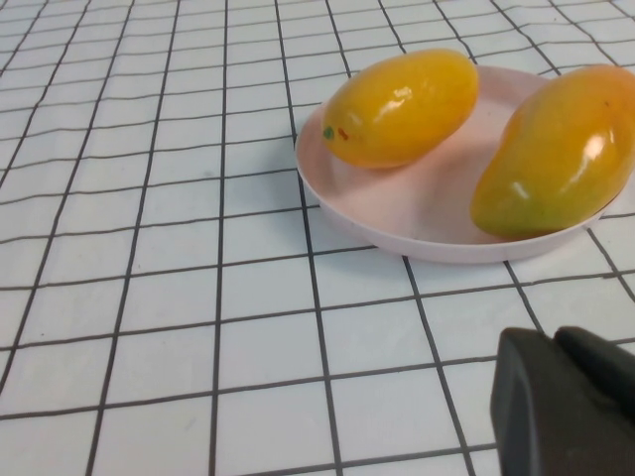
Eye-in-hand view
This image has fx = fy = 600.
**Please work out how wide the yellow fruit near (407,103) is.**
5.7 cm

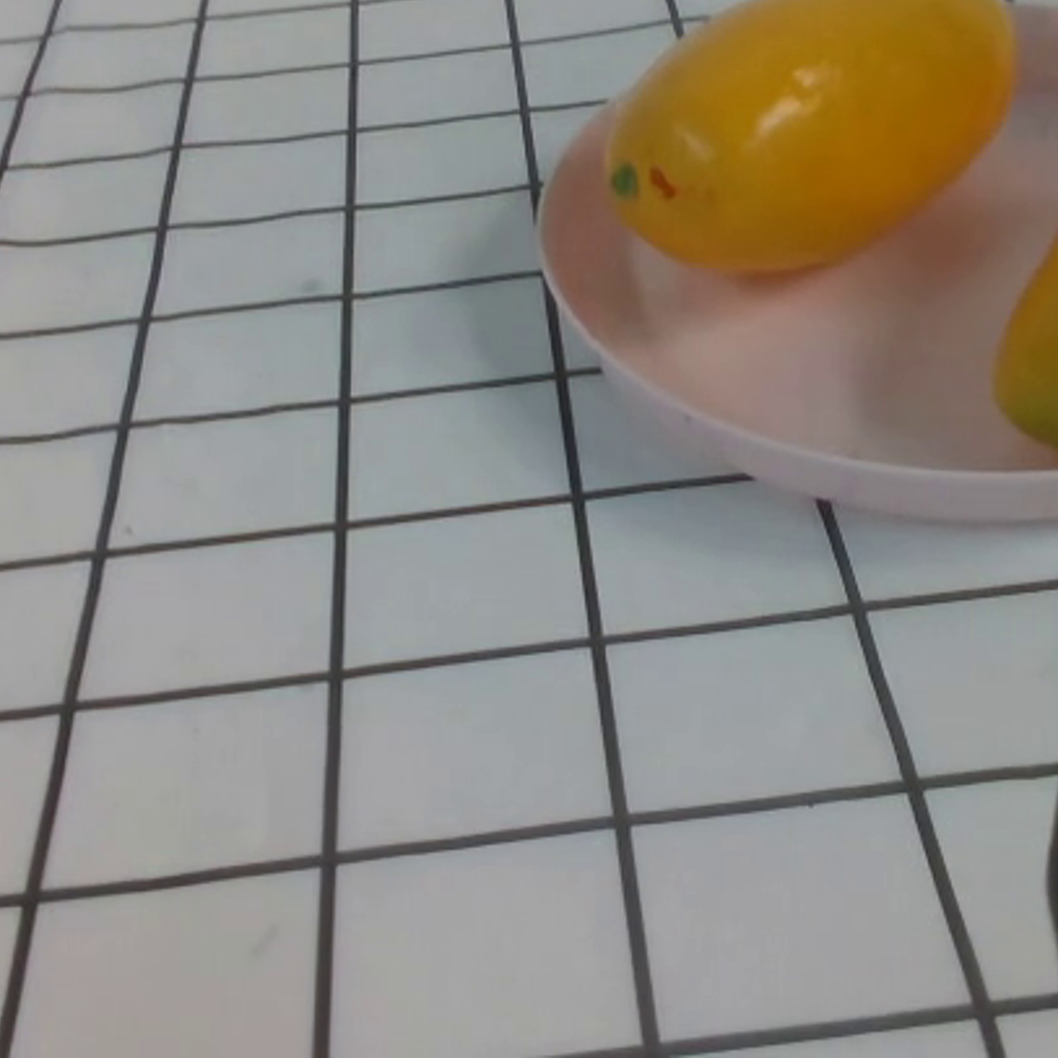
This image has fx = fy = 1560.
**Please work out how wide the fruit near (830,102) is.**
5.7 cm

